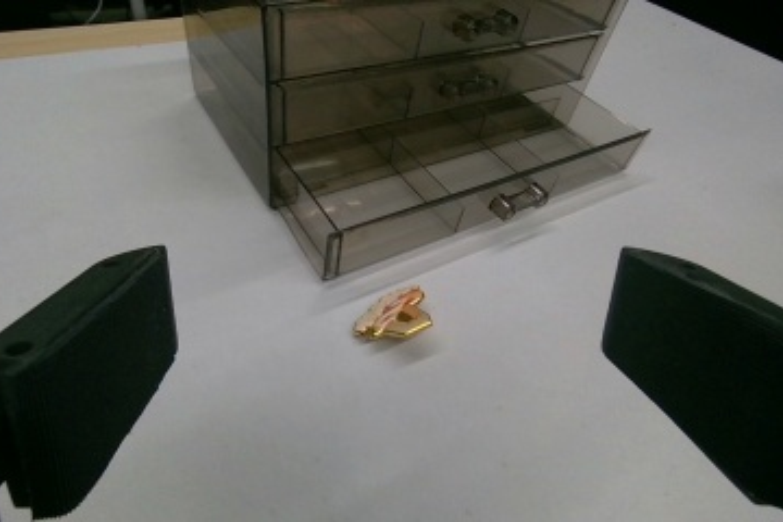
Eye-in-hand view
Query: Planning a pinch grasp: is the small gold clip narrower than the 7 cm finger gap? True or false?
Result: True.
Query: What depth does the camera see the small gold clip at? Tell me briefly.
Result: It's roughly 20.3 cm from the lens.
